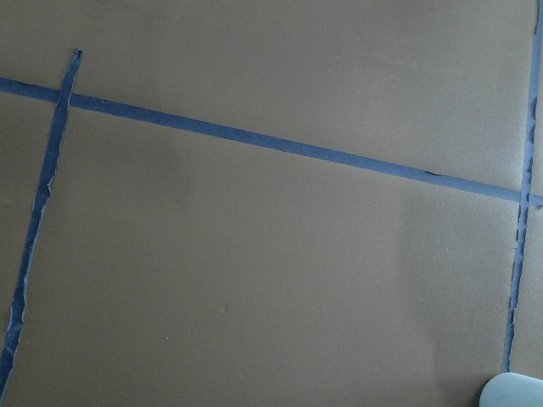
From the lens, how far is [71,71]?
0.287m

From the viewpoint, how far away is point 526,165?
1.219ft

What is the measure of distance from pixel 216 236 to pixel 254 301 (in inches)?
2.33

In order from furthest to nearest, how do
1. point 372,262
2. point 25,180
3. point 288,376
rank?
point 372,262 → point 288,376 → point 25,180

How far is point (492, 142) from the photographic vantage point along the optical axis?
36.4cm

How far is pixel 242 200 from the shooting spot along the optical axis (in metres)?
0.311

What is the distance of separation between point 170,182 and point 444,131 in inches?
9.56

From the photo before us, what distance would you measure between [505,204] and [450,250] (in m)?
0.072

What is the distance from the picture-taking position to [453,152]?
355 mm

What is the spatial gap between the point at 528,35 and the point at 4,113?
0.460m

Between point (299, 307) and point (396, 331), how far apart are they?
88 mm

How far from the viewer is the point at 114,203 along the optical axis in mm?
289

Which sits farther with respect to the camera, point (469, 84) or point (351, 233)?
point (469, 84)

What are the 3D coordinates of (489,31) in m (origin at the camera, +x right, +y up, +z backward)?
(0.206, 0.164, -0.371)

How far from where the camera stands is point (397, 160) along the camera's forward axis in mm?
342

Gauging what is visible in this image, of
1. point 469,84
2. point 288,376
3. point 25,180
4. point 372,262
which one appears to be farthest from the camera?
point 469,84

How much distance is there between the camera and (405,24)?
13.83 inches

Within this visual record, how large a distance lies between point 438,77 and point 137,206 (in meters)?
0.283

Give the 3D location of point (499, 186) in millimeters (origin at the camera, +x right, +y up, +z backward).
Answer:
(210, 17, -363)

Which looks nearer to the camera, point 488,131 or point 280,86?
point 280,86

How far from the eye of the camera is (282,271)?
0.315 m

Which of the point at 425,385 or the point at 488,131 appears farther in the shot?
the point at 488,131

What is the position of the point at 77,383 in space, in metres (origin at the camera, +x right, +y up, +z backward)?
(-0.137, -0.126, -0.278)
